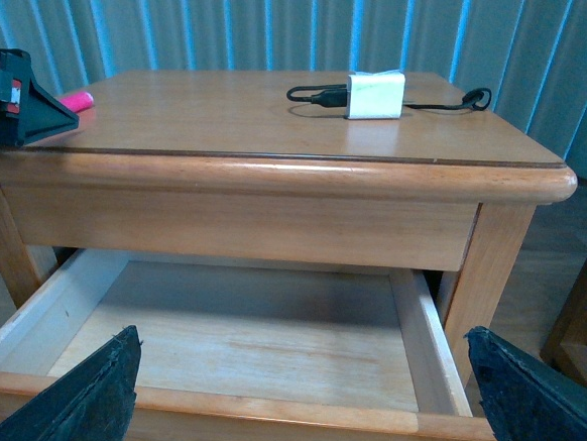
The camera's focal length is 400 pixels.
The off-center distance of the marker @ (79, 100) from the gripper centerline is 20.2 cm left.
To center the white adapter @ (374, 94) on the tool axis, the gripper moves 8.8 cm right and 0.9 cm up.
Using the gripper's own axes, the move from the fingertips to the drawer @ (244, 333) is 3.0 cm left, 22.3 cm down and 24.7 cm forward.
